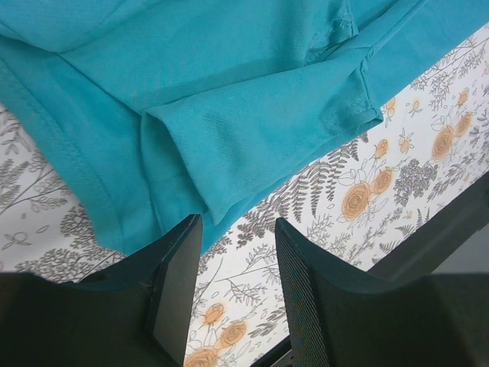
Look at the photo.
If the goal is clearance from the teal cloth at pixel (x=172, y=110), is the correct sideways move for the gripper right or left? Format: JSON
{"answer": "right"}
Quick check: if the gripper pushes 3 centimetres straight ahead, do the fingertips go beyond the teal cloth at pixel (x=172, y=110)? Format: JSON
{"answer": false}
